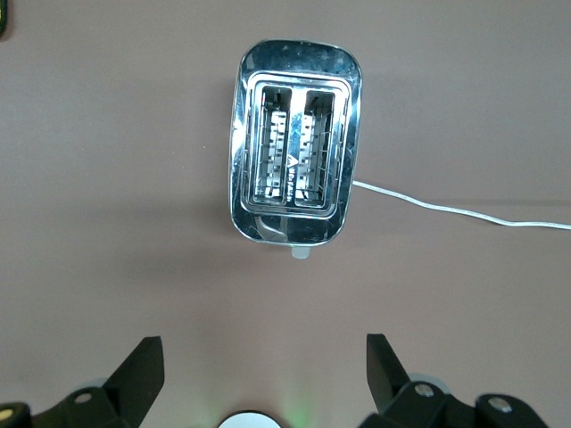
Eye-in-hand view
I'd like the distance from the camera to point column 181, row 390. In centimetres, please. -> I'd say 67.6 cm.
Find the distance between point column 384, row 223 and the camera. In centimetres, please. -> Around 61.8 cm.
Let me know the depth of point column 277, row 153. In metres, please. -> Point column 277, row 153 sits about 0.513 m away.
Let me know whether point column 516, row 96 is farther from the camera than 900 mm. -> No
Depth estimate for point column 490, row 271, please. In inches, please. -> Approximately 25.1 in.
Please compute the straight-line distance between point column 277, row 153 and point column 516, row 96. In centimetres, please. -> Best guess: 42.1 cm.
